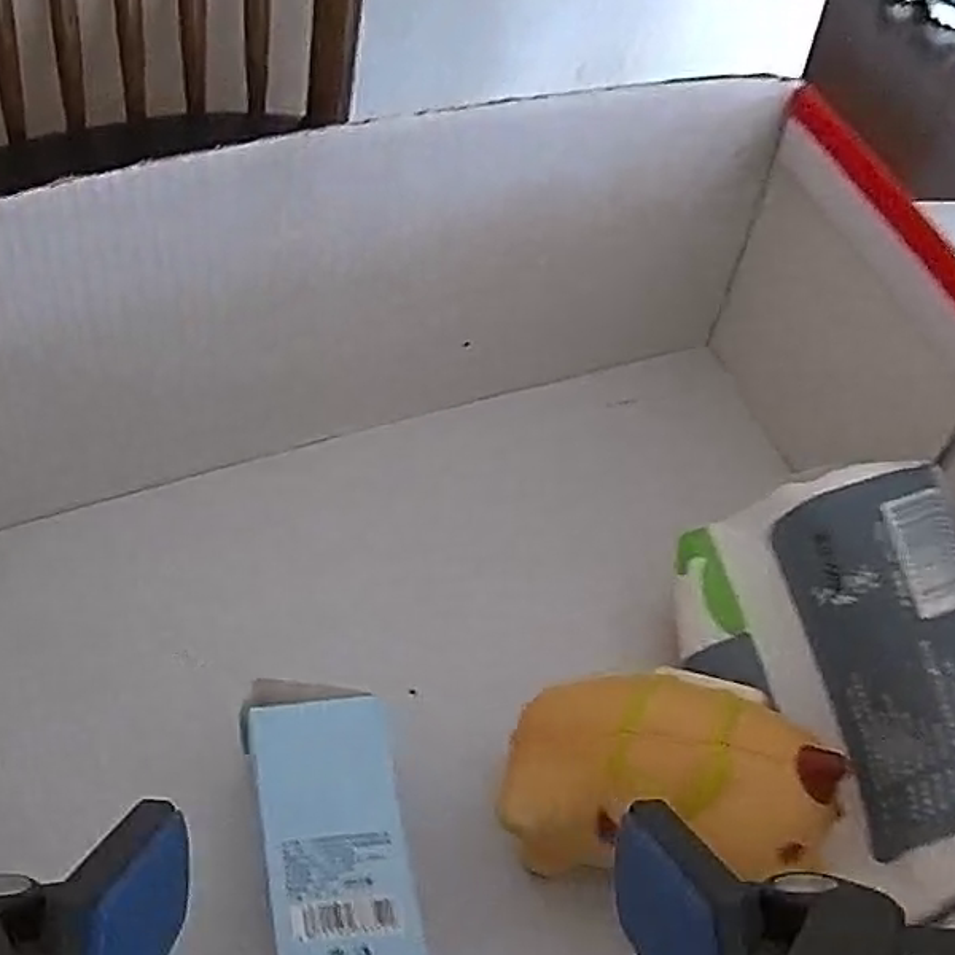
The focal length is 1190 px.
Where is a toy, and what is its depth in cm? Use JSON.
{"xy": [755, 785], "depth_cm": 24.0}
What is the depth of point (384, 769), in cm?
25.7
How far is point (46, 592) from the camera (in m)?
0.313
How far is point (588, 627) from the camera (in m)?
0.321
